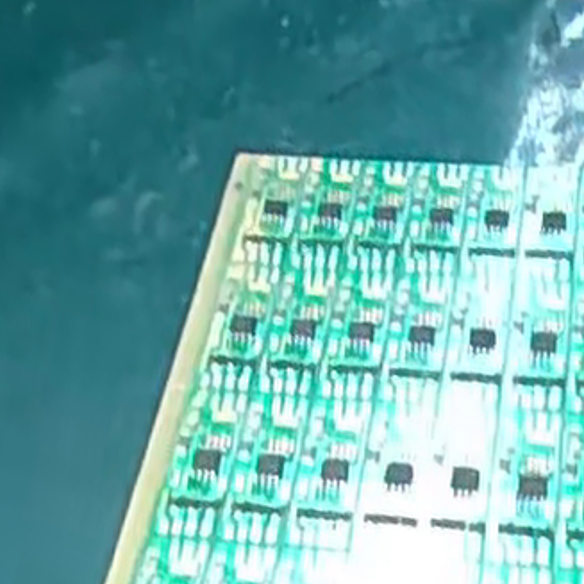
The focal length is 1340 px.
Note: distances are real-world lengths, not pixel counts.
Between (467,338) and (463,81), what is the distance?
7.9cm

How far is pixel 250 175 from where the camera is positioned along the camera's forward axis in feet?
0.98

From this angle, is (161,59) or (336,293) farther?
(161,59)

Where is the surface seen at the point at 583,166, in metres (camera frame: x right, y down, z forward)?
(0.063, -0.027, 0.287)

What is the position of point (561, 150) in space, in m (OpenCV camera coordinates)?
(0.060, -0.032, 0.294)

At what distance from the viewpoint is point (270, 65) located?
326 mm

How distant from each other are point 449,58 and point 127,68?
0.08 meters

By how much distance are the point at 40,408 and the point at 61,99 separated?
9.0 cm

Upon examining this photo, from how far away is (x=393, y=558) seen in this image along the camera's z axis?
0.759 feet

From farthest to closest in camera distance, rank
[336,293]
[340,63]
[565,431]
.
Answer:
[340,63] > [336,293] > [565,431]

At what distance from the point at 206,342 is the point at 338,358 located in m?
0.03

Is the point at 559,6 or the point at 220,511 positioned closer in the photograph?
the point at 220,511

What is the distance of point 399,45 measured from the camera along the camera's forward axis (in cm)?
32.6

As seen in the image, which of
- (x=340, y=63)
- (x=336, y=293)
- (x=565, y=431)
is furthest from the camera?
(x=340, y=63)

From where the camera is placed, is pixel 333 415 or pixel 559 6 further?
pixel 559 6

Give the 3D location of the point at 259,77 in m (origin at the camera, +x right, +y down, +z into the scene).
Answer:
(-0.008, -0.052, 0.323)

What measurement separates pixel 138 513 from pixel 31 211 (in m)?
0.09

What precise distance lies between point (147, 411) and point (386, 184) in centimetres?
7.3

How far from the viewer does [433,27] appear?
1.080 ft

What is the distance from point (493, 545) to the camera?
23.1 centimetres

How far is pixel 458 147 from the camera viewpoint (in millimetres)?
295

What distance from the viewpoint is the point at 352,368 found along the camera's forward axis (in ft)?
0.85

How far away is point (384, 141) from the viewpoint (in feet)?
0.99
